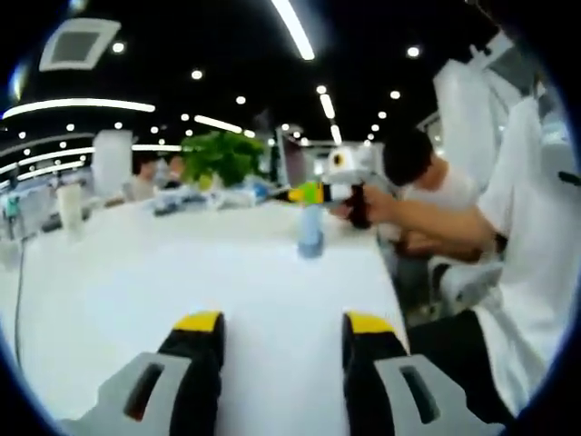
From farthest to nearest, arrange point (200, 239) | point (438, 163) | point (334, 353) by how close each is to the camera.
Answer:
point (438, 163), point (200, 239), point (334, 353)

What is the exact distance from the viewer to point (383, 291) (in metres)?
0.155

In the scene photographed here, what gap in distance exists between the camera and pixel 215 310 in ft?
0.436

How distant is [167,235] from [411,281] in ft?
2.779

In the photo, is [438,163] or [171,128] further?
[171,128]

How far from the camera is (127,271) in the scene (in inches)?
6.67

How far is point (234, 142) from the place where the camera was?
1.924ft

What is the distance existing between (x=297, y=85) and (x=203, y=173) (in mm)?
3787

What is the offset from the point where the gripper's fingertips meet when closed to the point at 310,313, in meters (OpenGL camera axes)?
(0.019, -0.015, -0.009)

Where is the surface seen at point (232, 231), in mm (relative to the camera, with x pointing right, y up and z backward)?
(-101, -10, -339)

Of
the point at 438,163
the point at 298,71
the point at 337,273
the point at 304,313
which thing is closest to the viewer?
the point at 304,313

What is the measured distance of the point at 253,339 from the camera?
0.107 metres

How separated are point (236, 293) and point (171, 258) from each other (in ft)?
0.414

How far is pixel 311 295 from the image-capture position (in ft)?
0.514

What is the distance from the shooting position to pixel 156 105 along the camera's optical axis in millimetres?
3114

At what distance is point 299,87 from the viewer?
10.803 feet

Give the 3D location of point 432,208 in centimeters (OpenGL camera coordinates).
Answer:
(28.5, 3.4, -30.6)

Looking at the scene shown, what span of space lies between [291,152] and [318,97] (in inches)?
154.84

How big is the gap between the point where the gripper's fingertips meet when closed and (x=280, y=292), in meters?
0.038

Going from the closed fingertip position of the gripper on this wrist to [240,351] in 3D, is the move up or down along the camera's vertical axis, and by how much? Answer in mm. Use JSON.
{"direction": "down", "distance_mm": 25}

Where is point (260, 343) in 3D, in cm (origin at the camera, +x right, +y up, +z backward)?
(-1.8, -7.4, -10.4)

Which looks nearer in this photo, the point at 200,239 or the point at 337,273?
the point at 337,273

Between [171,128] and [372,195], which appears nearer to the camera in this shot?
[372,195]

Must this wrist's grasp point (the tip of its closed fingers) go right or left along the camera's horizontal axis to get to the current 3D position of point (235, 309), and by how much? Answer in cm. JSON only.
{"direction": "left", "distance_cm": 3.9}

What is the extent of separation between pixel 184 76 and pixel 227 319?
408.8 cm

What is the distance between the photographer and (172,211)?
0.518 m
